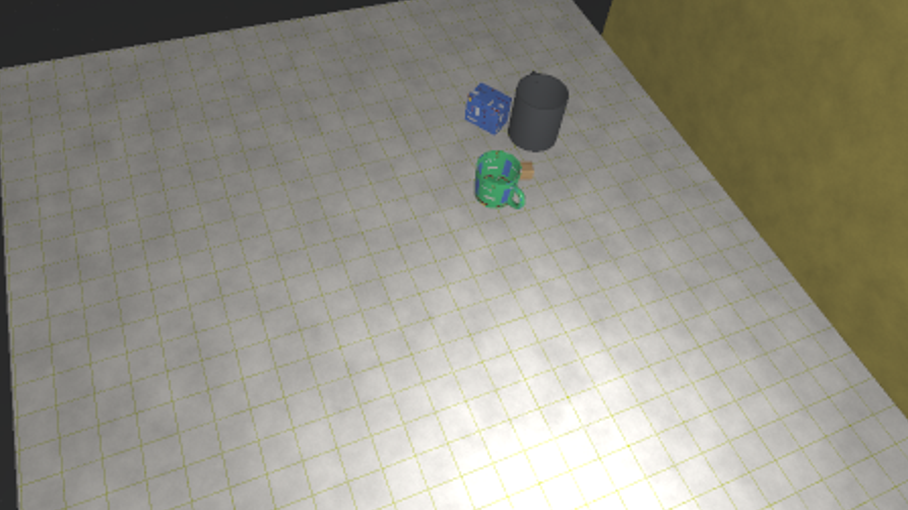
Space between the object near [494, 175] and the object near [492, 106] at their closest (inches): 3.7
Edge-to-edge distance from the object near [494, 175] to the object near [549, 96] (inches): 3.1
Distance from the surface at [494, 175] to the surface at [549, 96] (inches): 7.0
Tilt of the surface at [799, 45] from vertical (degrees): 0
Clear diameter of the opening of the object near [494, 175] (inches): 2.7
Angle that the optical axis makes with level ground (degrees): 55
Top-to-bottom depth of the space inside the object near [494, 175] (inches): 2.3
